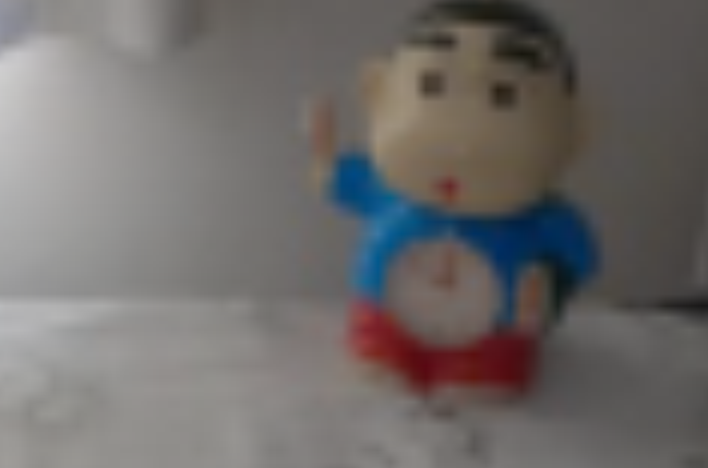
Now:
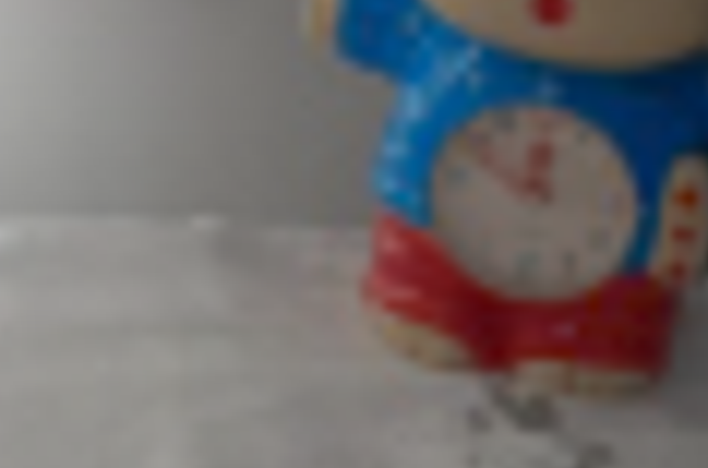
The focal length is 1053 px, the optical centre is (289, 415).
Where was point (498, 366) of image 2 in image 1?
[424, 385]
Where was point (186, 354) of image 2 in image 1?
[240, 381]
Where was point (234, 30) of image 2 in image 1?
[248, 159]
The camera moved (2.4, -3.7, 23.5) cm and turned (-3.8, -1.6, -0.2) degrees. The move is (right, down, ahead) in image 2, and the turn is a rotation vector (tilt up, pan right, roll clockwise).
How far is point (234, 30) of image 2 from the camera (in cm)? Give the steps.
Same point in image 1: (248, 159)
Lens distortion: too large to triangulate
Depth by eye ≈ 59.1 cm
